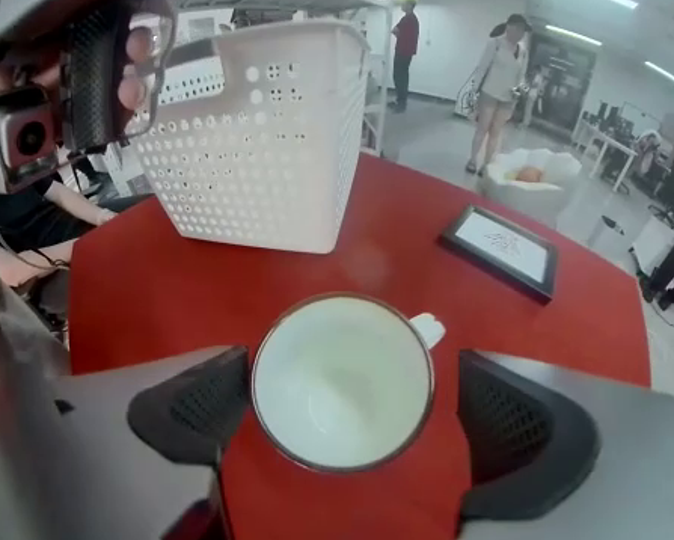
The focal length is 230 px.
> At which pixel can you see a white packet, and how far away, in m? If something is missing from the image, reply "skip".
skip
